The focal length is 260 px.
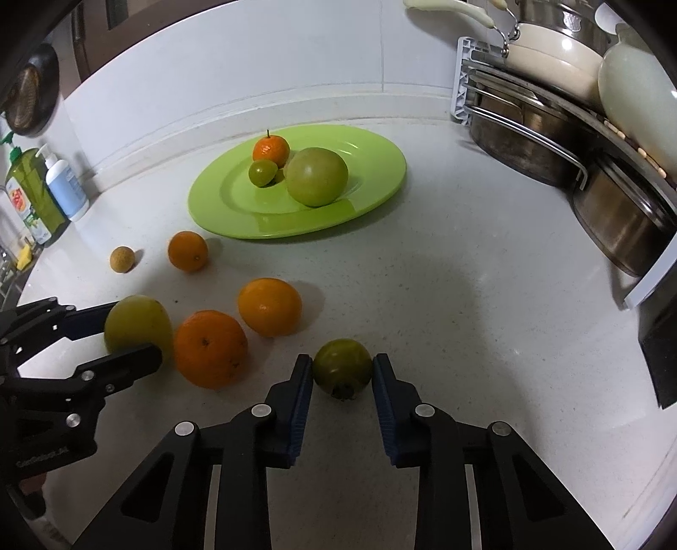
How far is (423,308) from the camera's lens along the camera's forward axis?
0.508ft

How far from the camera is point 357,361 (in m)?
0.111

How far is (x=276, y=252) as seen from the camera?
0.615 feet

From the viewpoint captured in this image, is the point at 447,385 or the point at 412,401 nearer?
the point at 412,401

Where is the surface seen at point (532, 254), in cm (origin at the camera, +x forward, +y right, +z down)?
(17.8, 16.1, -3.0)

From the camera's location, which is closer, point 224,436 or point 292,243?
point 224,436

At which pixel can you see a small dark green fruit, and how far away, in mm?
[343,368], 109 mm

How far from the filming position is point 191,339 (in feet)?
0.365

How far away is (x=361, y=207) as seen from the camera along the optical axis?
183 mm

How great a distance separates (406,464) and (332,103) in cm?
43.7

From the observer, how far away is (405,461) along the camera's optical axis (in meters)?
0.064

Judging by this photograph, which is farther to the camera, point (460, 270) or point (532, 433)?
point (460, 270)

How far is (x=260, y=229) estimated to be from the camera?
18.0 centimetres

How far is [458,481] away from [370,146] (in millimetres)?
292

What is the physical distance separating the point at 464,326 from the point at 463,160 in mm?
234

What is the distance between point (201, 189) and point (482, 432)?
0.951 ft

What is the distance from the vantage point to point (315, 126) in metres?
0.289

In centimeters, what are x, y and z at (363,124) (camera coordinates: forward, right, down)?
(33.9, 3.2, -25.3)
